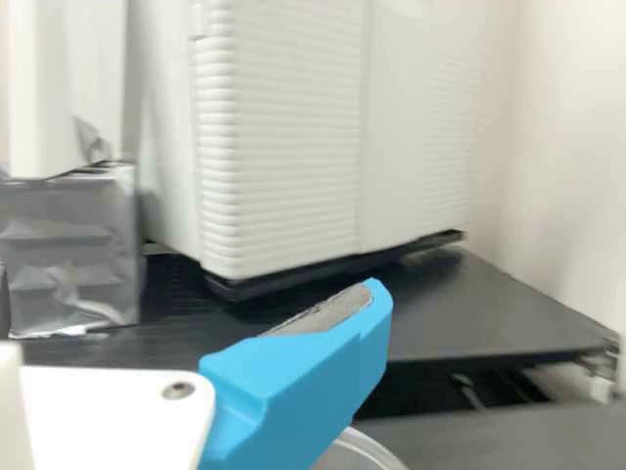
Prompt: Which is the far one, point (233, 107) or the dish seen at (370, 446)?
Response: point (233, 107)

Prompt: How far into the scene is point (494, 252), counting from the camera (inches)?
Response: 20.0

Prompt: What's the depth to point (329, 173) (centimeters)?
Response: 33.6

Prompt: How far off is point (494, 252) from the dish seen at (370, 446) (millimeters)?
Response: 384

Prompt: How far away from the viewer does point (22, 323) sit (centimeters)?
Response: 30.4

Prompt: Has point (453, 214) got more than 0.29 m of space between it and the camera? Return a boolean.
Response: true

